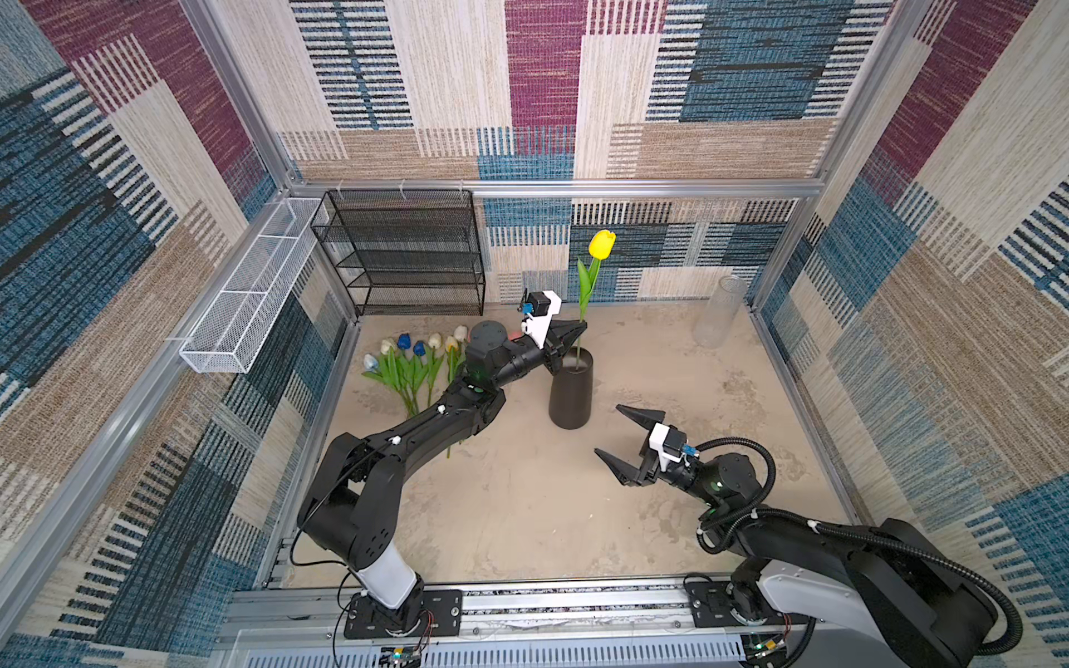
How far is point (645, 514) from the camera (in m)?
0.860
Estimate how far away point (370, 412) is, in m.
1.017
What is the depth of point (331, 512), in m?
0.463
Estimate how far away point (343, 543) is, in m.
0.451
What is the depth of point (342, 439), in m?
0.488
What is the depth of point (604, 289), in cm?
125.7
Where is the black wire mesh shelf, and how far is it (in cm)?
(396, 258), 113.9 cm
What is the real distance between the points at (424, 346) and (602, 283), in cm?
53.9
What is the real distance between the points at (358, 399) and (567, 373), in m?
0.544
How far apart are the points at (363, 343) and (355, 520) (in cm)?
79.1
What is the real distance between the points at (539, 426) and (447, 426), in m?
0.422
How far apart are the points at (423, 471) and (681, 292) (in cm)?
88.2
